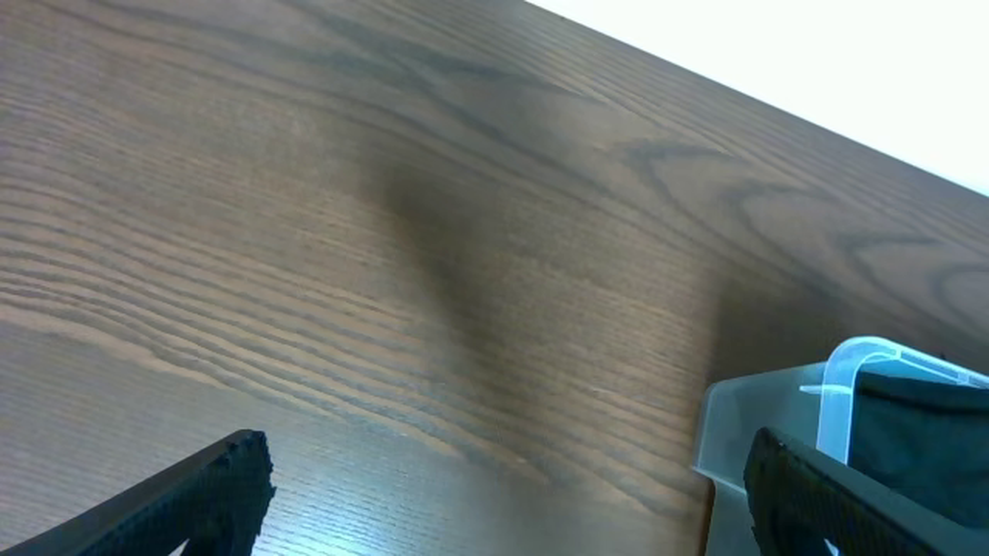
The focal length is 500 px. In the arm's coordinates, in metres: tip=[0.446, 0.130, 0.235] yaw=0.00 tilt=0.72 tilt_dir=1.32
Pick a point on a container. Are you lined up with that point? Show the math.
Container: pixel (798, 399)
Spot straight below the gripper: (416, 417)
Gap right in the picture ≈ 0.188 m
Gap up in the picture ≈ 0.012 m
Picture right, in the arm's axes = (cos(yaw), sin(yaw)) = (cos(0.00), sin(0.00)) = (1.000, 0.000)
Picture up, in the arm's axes = (-sin(yaw), cos(yaw)) = (0.000, 1.000)
Move = gap right × picture right + gap up × picture up = 0.188 × (1.000, 0.000) + 0.012 × (0.000, 1.000) = (0.188, 0.012) m
Goal = tip + move = (0.446, 0.130) + (0.188, 0.012) = (0.634, 0.142) m
Distance to move = √(0.188² + 0.012²) = 0.188 m
Lined up (within 0.02 m)? 0.188 ≥ 0.02, so no
